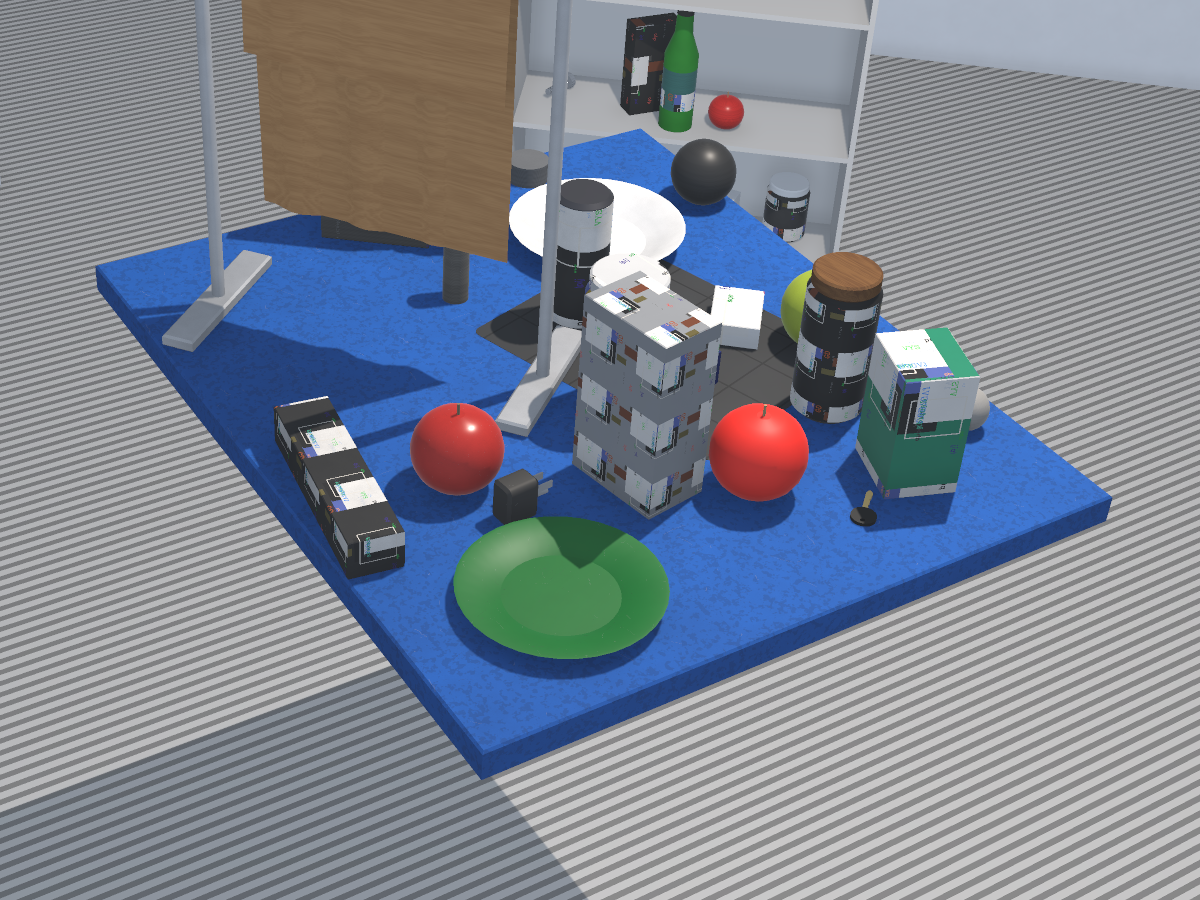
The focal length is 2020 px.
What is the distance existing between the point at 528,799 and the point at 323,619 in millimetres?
447

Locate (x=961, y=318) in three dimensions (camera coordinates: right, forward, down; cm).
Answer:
(65.1, 363.3, -23.7)

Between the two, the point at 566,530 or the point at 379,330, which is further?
the point at 379,330

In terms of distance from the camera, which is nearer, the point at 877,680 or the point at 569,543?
the point at 569,543

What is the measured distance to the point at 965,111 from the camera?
14.049ft

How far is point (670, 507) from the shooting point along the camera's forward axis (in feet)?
5.447

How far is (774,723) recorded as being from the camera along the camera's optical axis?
109.44 inches

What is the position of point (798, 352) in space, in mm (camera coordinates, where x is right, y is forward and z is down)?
(172, 1751, -85)

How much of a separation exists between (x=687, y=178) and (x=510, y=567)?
0.591 meters

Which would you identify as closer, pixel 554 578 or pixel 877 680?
pixel 554 578

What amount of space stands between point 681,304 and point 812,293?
0.161 m

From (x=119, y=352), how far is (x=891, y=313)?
1.355 m

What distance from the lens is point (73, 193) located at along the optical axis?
12.387 feet

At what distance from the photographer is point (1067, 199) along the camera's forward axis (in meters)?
4.008

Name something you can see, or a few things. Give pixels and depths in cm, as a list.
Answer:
- ball (703, 172): 201.4 cm

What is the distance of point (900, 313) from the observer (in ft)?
11.920

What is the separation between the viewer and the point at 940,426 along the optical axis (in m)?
1.654

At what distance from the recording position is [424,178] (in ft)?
5.635
